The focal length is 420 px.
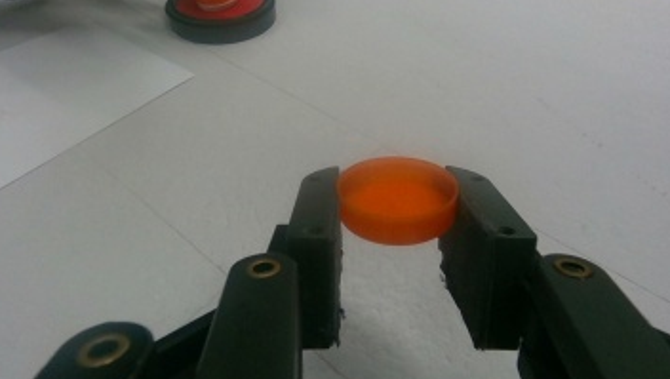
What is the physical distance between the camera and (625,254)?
0.509ft

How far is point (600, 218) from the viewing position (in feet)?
0.547

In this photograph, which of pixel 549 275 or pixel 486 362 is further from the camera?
pixel 486 362

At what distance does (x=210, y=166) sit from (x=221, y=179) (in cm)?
1.1

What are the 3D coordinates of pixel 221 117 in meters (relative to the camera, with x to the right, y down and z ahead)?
(-0.056, -0.036, 0.209)

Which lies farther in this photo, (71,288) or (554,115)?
(554,115)

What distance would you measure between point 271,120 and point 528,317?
160 millimetres

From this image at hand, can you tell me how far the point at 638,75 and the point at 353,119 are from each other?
17.7cm

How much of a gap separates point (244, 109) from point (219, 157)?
35 mm

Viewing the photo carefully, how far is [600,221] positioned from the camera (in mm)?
165

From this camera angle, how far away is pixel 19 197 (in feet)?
0.573

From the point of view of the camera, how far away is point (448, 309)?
142mm

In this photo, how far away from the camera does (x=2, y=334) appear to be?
0.138 m

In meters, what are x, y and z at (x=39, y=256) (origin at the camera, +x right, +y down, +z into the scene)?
(-0.108, 0.024, 0.157)

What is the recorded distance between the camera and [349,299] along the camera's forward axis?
145 millimetres

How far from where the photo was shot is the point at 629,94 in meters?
0.223

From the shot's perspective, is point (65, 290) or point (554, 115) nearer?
point (65, 290)
